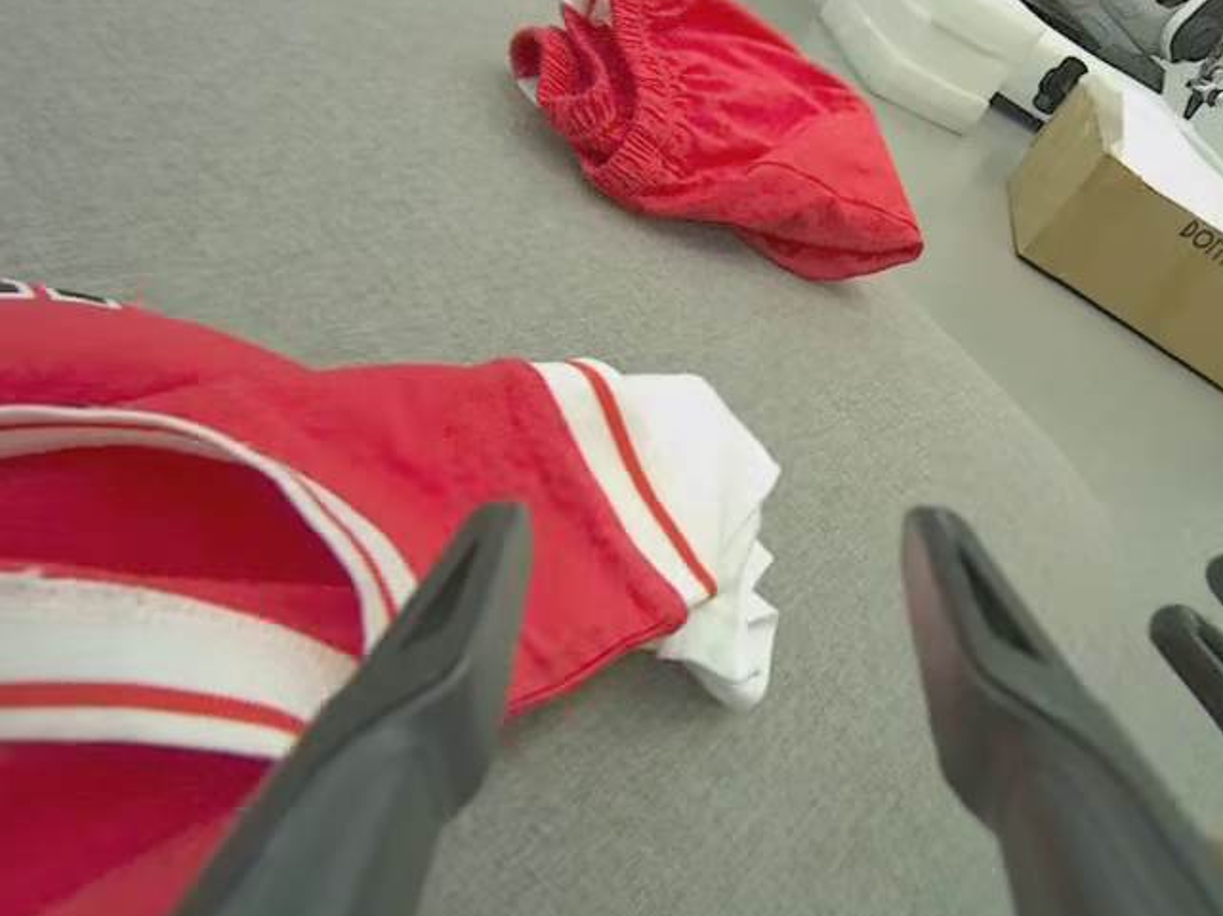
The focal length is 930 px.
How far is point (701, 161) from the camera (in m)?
0.384
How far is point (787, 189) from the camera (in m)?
0.390
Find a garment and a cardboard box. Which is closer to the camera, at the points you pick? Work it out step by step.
Garment: at (725, 138), depth ≈ 39.1 cm
Cardboard box: at (1149, 256), depth ≈ 170.3 cm
Depths: 39.1 < 170.3
Closer to the camera: garment
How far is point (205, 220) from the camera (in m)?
0.254
